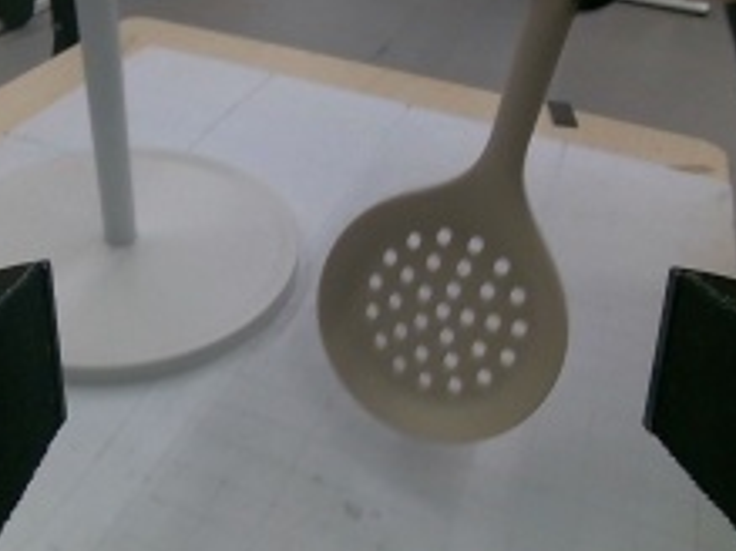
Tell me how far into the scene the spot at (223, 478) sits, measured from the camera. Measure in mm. about 313 mm
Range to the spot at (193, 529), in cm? about 29.3 cm
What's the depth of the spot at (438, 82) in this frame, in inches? about 27.2 in
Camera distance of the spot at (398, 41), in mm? about 2391 mm
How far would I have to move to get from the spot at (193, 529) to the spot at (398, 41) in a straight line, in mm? about 2275 mm
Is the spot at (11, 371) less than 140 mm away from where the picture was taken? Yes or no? yes
